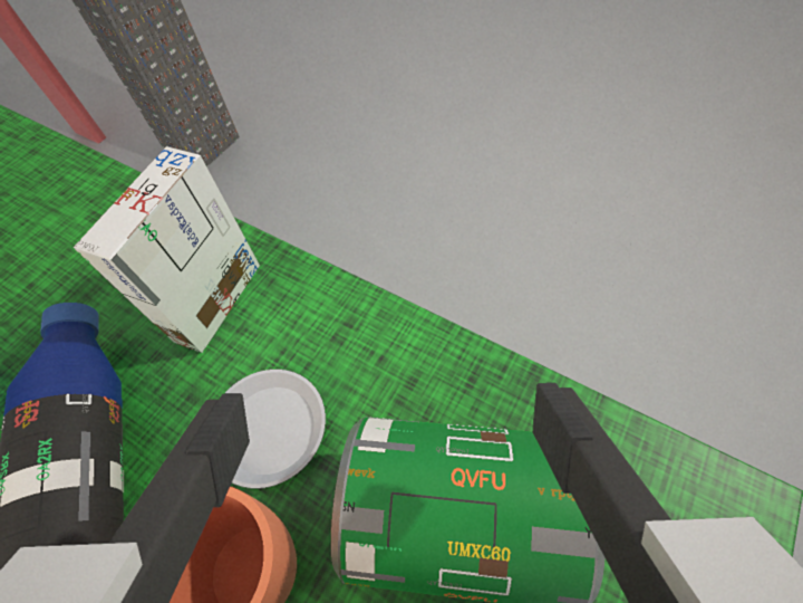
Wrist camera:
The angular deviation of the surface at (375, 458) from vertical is 73 degrees.
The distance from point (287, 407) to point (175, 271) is 10.3 cm.
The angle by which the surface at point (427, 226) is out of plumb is 90 degrees.
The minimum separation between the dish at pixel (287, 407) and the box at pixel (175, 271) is 4.2 cm.
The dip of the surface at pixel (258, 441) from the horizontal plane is 0 degrees.
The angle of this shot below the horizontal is 58 degrees.
